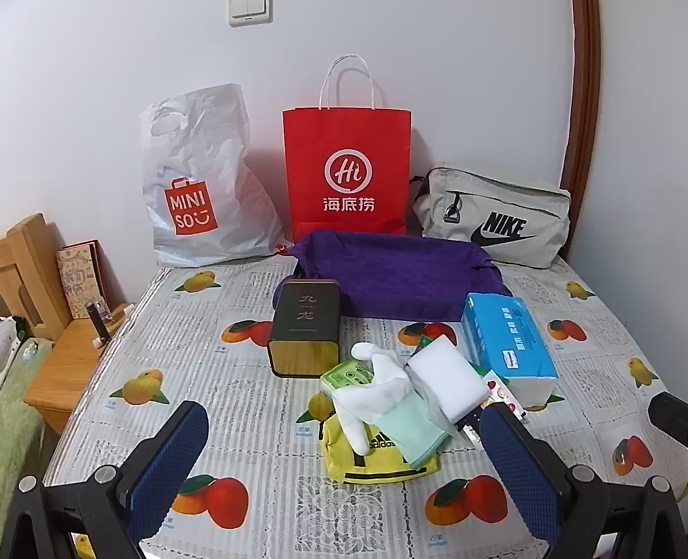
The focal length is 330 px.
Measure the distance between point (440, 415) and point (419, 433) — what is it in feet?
0.095

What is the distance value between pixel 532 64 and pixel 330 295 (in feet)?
2.470

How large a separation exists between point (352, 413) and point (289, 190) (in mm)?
448

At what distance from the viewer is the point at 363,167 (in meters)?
0.568

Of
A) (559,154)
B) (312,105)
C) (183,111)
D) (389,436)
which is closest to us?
(389,436)

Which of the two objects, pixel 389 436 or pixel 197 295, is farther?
pixel 197 295

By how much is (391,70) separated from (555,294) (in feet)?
1.854

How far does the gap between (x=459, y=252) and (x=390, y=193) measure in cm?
17.5

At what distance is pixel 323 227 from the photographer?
0.636m

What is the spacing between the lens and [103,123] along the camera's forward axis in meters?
0.557

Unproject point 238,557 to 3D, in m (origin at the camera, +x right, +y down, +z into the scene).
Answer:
(-0.091, 0.231, 0.189)

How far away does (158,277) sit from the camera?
56.5 centimetres

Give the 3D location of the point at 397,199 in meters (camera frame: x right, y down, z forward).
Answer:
(0.100, -0.153, 0.600)

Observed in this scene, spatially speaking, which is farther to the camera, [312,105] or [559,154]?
[559,154]

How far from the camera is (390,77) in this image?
59.4 centimetres

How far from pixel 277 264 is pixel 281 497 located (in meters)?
0.422

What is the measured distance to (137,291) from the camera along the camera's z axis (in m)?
0.792

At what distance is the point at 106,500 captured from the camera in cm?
4.7

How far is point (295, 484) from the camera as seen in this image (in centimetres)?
25.6

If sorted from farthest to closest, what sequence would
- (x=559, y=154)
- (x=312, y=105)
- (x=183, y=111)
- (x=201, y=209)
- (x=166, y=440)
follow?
1. (x=559, y=154)
2. (x=312, y=105)
3. (x=201, y=209)
4. (x=183, y=111)
5. (x=166, y=440)

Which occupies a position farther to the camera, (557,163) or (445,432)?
(557,163)

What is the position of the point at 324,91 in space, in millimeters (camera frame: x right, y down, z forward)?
(-40, -397, 604)

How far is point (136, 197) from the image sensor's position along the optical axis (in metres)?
0.665
